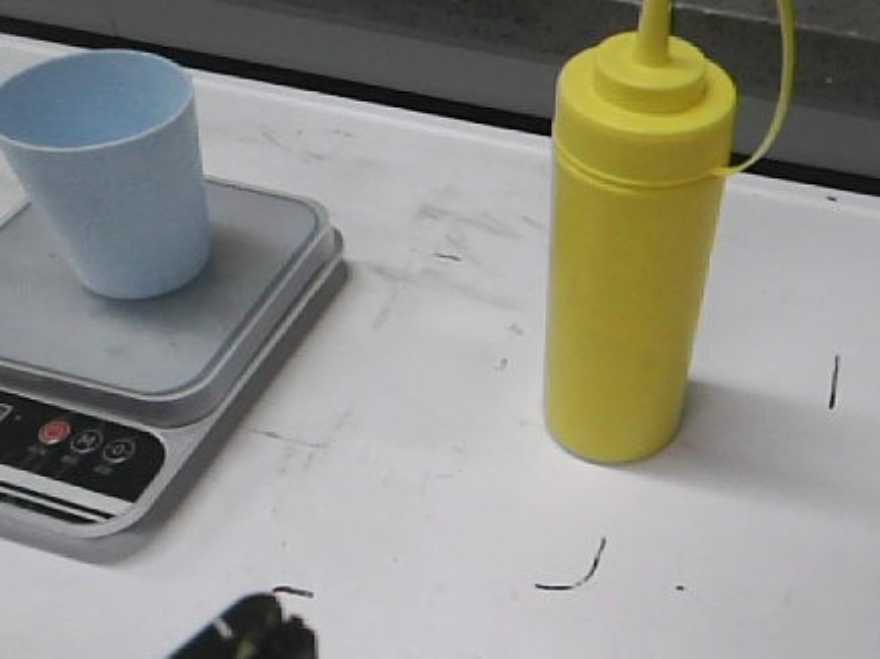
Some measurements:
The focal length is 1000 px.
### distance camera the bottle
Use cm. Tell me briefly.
Maybe 32.5 centimetres.

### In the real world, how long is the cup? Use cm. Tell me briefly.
Maybe 10.0 centimetres.

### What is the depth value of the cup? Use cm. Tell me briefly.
Depth: 38.0 centimetres.

